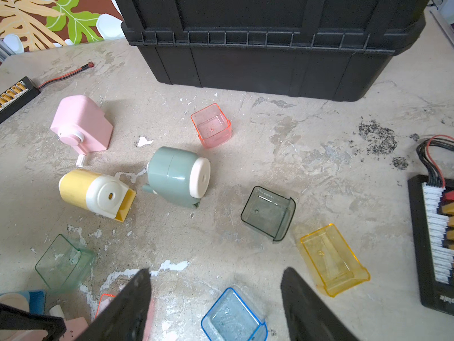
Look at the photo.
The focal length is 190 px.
Prompt: Determine the left-right offset of the blue tray near column 233, row 317 from the fingertips. Give it in centimetres. Just the number. Count left as positive.
Response: -2.2

Prompt: I'd like the distance from the camera to the blue tray near column 233, row 317. Give it in centimetres. Just the number.
Response: 22.7

